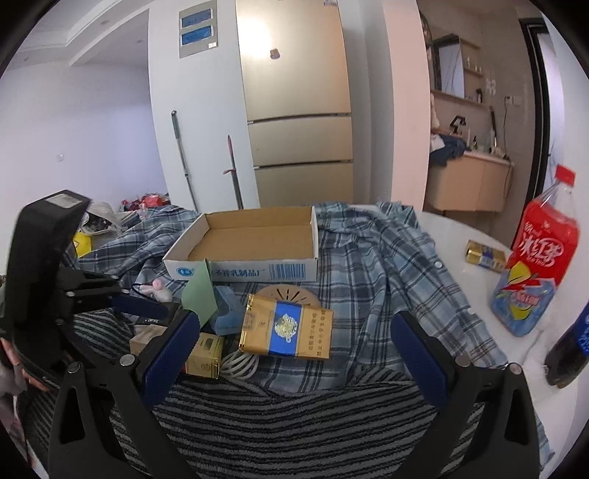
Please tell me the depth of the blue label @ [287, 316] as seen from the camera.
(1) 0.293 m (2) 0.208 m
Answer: 2
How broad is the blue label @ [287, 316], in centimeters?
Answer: 2.6 cm
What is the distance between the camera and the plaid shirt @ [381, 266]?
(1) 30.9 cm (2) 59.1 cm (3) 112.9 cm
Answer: 1
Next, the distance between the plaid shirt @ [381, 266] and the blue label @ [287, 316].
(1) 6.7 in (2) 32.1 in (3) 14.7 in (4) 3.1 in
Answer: 1
